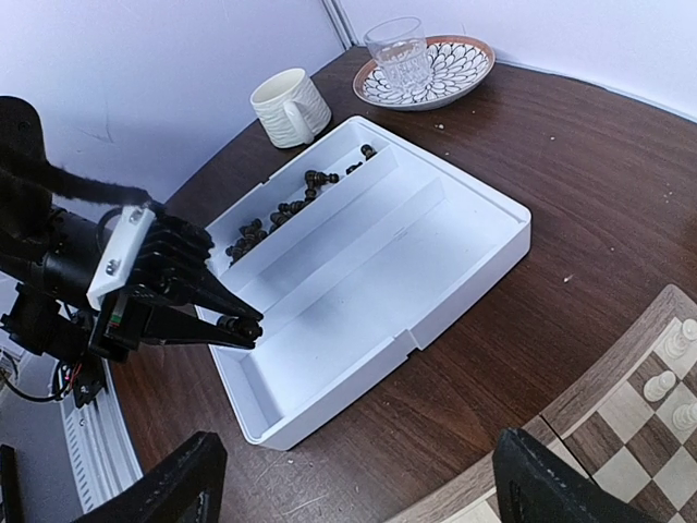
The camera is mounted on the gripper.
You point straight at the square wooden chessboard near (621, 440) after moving 0.162 m to the right and 0.082 m down.
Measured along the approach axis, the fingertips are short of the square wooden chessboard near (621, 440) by 0.045 m.
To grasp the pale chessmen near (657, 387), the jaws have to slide right.
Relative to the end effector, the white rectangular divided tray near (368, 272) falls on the right.
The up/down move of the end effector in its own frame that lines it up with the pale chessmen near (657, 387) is 0.053 m down.
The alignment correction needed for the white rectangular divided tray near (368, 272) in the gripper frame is 0.011 m to the right and 0.061 m down.
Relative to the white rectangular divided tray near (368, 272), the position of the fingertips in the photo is lower.
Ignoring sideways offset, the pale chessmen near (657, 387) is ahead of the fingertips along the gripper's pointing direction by 0.058 m.
